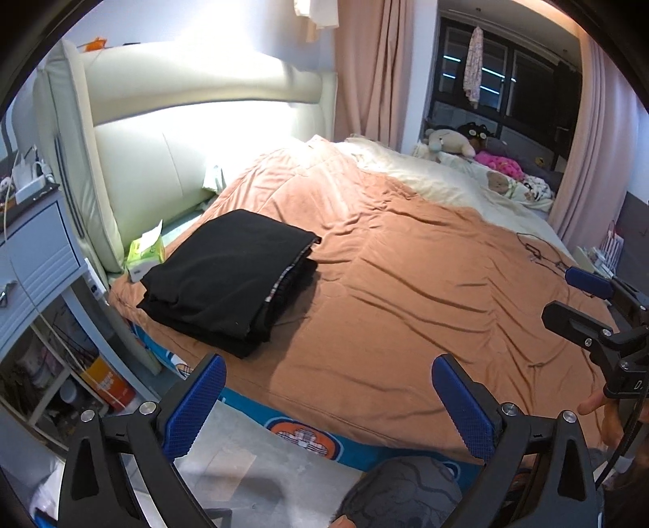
### What is the distance between the camera and point [347, 421]? Tell me briefly.
Point [347, 421] is at a depth of 32.1 centimetres.

### Is the cream headboard @ [162, 154] in front of the black pants @ [227, 280], as seen from the camera? Return a boolean.
False

### Which object lies further away from the lens, the bed @ [308, 437] or the orange blanket @ [406, 293]? Use a full sentence.
Comparing how far the bed @ [308, 437] and the orange blanket @ [406, 293] are from the camera, the farther is the orange blanket.

### distance from the black pants @ [227, 280] to point [491, 417]? Use a full sentence.
The Euclidean distance from the black pants @ [227, 280] to point [491, 417] measures 35.6 centimetres.

### Say which is more distant from the camera: point [516, 131] or point [452, 427]. Use a full sentence.
Of point [516, 131] and point [452, 427], the more distant from the viewpoint is point [516, 131].

### quick q: point [422, 286] under 40 centimetres from the cam? Return a boolean.
False

### Which of point [441, 451] and point [491, 417] is the camera farther from? Use a full sentence.
Of point [441, 451] and point [491, 417], the camera is farther from point [441, 451].

### What is the distance between the camera and point [306, 455]? Use a full sentence.
The estimated depth of point [306, 455] from the camera is 60.7 centimetres.

